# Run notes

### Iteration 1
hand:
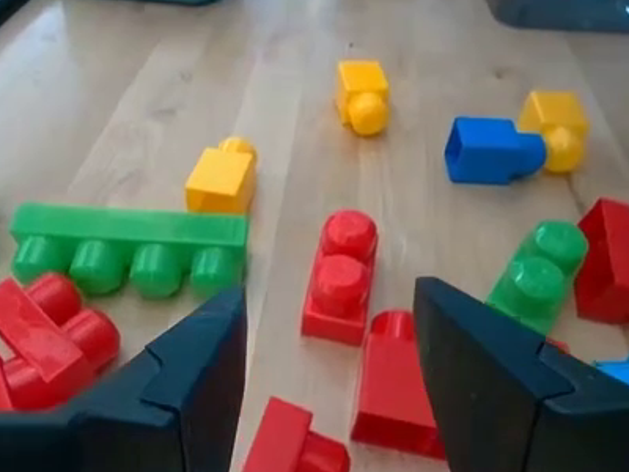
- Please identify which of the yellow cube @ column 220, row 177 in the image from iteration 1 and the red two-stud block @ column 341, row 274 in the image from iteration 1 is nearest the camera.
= red two-stud block

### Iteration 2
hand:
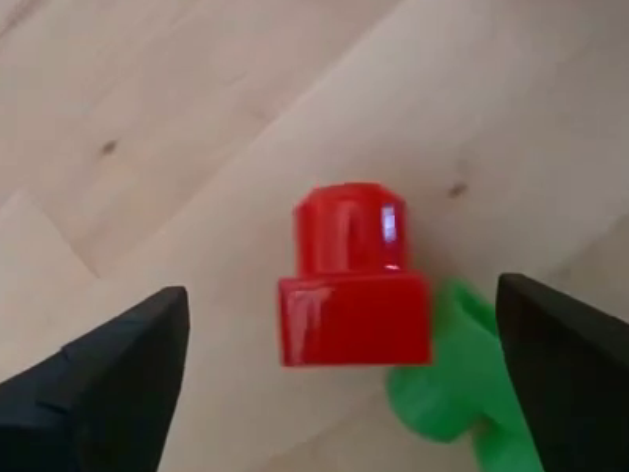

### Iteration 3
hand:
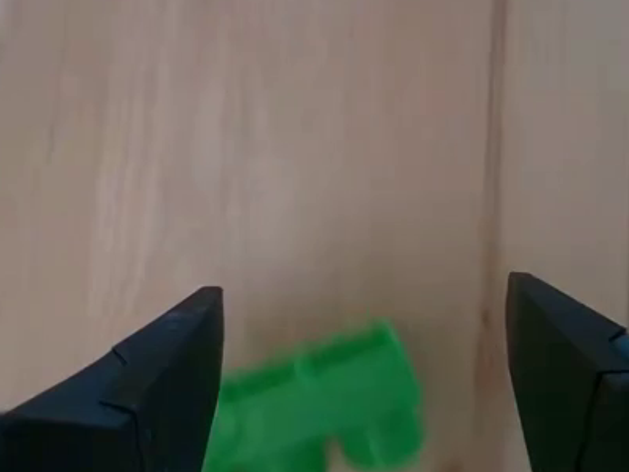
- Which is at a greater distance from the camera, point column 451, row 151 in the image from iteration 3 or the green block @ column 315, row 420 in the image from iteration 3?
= point column 451, row 151 in the image from iteration 3
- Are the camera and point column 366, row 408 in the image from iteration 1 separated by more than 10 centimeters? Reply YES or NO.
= YES
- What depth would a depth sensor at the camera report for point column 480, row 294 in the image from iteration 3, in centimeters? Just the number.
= 16.7
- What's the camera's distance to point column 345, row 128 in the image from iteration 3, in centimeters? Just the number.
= 17.2
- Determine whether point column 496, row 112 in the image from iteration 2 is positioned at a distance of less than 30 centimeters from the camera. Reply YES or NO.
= YES
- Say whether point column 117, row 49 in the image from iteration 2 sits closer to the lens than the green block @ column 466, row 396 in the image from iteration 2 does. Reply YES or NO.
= NO
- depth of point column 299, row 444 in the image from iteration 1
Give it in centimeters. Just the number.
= 19.6
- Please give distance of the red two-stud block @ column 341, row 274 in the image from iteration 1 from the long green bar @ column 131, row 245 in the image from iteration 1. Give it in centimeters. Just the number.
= 11.0
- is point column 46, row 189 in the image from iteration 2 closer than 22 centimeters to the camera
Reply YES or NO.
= YES
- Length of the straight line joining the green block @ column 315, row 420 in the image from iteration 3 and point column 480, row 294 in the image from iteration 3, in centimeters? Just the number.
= 6.8
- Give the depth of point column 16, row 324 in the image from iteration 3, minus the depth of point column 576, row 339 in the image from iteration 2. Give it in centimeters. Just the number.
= 9.8
